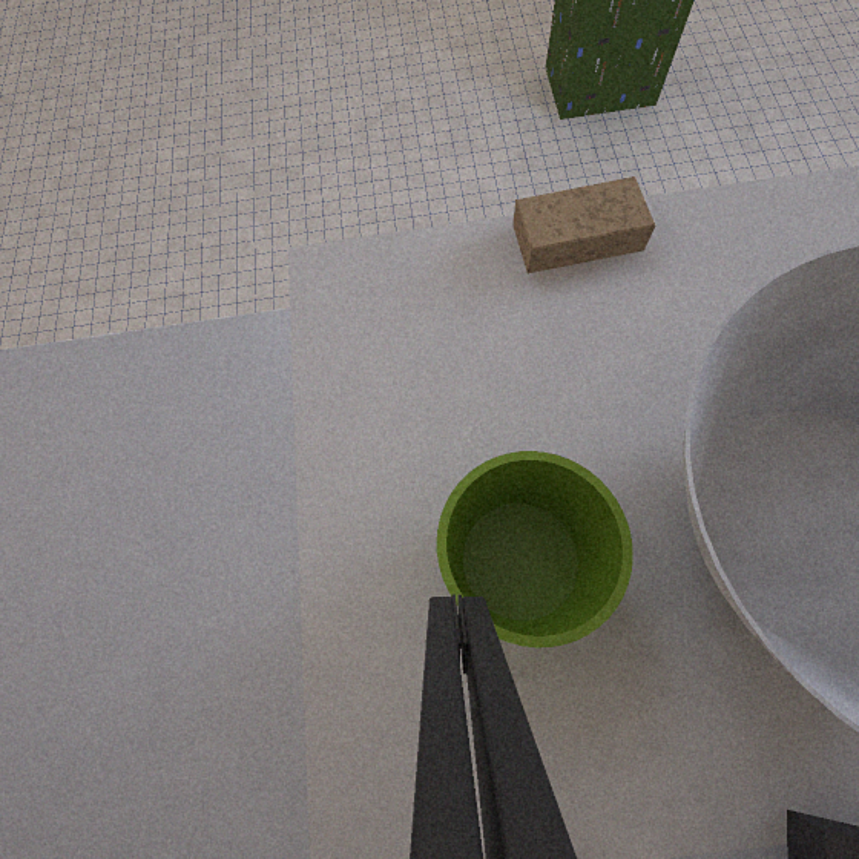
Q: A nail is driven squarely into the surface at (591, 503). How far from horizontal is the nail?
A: 3°.
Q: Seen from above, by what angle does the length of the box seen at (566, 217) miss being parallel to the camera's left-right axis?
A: 11°.
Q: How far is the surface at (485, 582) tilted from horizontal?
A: 0°.
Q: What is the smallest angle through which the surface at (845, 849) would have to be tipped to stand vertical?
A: 90°.
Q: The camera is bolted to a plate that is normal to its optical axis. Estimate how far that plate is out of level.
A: 20°.
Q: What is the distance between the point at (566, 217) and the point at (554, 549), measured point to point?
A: 170 mm.
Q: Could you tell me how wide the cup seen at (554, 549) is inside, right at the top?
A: 62 mm.
